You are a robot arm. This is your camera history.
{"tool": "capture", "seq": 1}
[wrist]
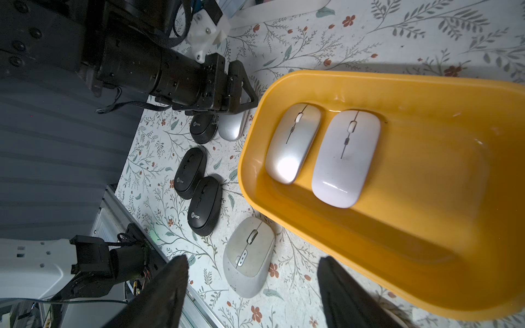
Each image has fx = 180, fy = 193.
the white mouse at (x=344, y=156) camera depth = 21.3cm
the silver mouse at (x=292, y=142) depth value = 25.0cm
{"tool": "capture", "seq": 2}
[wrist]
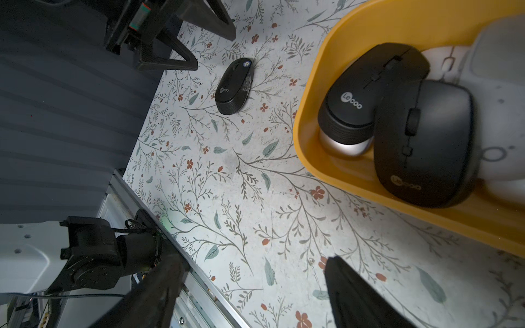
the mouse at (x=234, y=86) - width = 5.6cm
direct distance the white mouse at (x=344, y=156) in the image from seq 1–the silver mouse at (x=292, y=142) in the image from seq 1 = 6.7cm
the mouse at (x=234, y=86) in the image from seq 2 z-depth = 30.2cm
